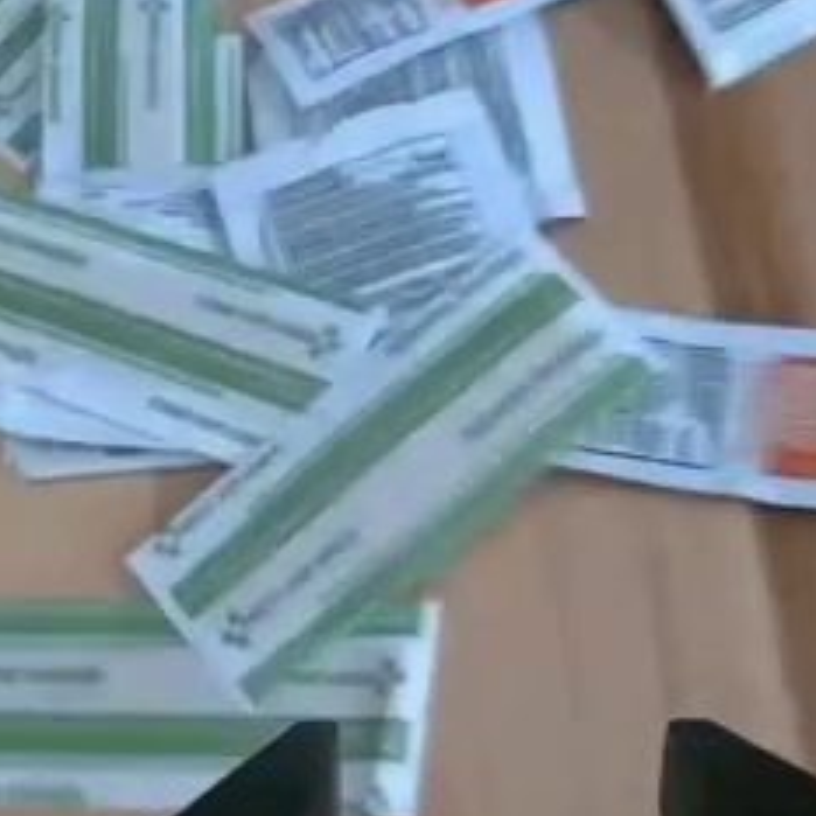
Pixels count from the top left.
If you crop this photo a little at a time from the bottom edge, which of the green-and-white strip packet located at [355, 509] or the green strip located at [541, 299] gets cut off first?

The green-and-white strip packet.

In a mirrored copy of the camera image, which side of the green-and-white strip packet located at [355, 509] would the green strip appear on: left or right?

Left.

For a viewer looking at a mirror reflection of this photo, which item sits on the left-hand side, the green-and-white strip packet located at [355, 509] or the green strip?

The green strip.

